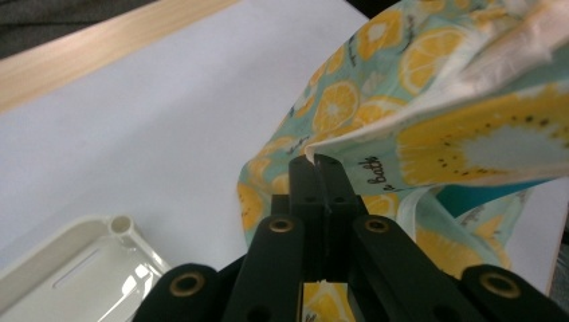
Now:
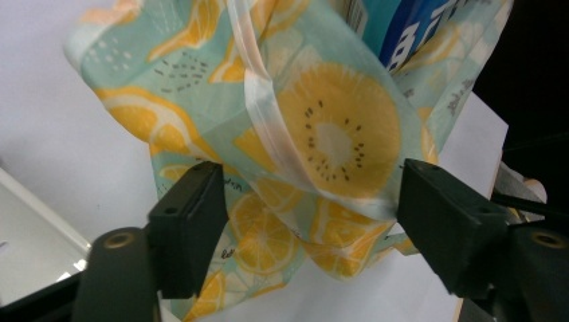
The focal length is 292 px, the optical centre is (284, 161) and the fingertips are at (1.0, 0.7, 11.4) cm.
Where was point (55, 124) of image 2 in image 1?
[175, 202]
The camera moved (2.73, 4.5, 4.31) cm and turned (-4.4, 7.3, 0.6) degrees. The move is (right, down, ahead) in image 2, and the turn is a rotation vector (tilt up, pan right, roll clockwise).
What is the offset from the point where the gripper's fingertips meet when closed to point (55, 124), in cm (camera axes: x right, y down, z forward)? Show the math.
Match in image 1: (175, 202)
Lens distortion: small
With the camera's turn undone = (175, 202) rotated by (4.4, -7.3, -0.6) degrees = (132, 182)
Parallax in x = 132 - 55 = 77 px
Pixels from centre = 132 - 284 = -152 px
Depth = (focal length * move right - pixels from centre * move ahead) / parallax = (292 * 2.73 - (-152) * 4.31) / 77 = (797.16 - (-655.12)) / 77 = 1452.28 / 77 = 18.9 cm
Right of the camera ≈ -15.0 cm
Down from the camera ≈ -2.4 cm
From the fingertips = (right, down, depth) - fingertips = (-15.0, -2.4, 18.9) - (1.0, 0.7, 11.4) = (-16.0, -3.1, 7.5) cm
Would closing now pinch that exact spot? no
